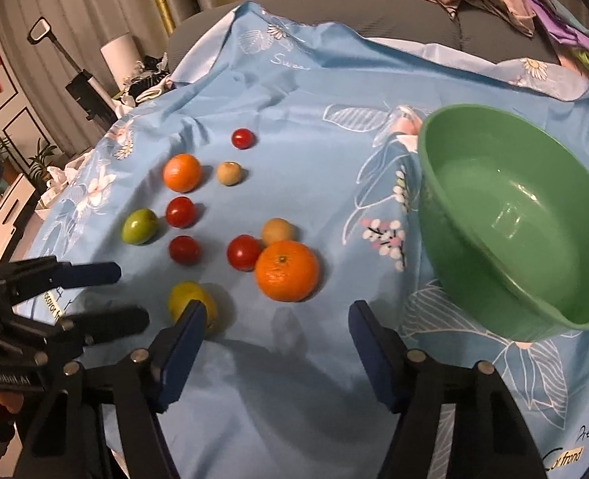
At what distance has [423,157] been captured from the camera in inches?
5.16

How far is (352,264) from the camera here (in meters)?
0.171

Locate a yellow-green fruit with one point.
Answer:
[185, 297]

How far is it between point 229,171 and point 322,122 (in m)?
0.123

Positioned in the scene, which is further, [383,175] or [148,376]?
[383,175]

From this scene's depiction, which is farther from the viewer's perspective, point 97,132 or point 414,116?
point 97,132

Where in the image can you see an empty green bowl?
(508, 233)

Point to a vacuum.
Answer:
(84,78)

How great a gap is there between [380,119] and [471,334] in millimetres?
232

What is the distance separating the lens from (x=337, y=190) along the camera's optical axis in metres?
0.234

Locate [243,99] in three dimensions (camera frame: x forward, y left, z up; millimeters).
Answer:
(337, 74, 210)

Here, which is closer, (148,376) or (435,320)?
(148,376)

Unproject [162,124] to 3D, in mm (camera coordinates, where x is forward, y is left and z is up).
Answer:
(390, 241, 213)

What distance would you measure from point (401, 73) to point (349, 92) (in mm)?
171

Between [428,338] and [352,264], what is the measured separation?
2.90 inches

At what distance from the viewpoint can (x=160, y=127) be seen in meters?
0.376

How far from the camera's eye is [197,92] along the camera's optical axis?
0.451 meters

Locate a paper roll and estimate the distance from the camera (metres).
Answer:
(121,63), 0.758 metres

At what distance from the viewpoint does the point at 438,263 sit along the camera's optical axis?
14.4cm

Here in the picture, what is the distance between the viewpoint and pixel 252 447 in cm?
11.4

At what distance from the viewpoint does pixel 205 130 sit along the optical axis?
32.5 cm

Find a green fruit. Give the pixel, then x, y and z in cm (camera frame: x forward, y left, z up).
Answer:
(139, 225), at (22.1, 15.4, 1.4)
